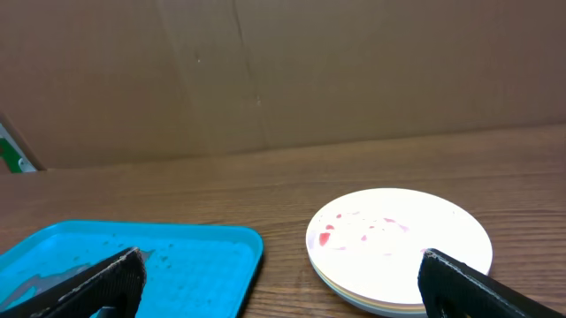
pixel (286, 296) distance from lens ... 29.9 cm
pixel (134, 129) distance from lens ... 70.6 cm
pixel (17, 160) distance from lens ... 84.4 cm
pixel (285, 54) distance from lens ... 55.5 cm
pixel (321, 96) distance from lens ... 58.4 cm
